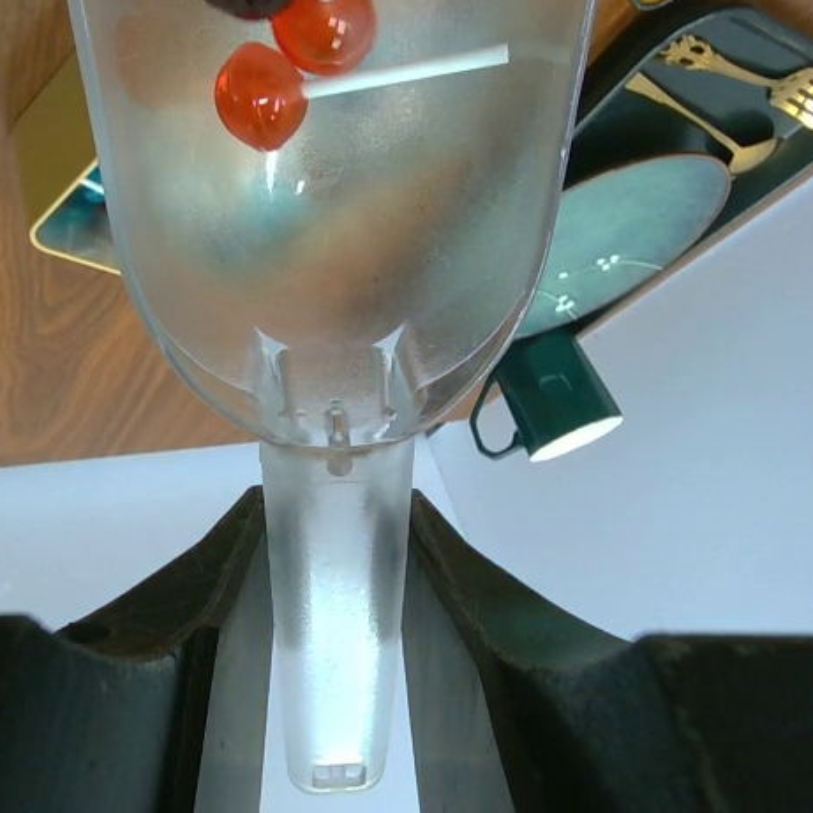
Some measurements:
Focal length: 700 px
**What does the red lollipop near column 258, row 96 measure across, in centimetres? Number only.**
1.1

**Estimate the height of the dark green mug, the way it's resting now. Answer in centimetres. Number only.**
10.1

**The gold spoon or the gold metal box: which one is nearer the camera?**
gold metal box

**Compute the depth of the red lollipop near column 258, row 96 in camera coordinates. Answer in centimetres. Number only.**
7.9

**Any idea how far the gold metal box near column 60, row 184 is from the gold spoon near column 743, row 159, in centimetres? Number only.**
42.7

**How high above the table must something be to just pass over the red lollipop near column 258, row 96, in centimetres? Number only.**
16.2

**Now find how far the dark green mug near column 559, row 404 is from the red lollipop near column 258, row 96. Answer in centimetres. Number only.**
51.9

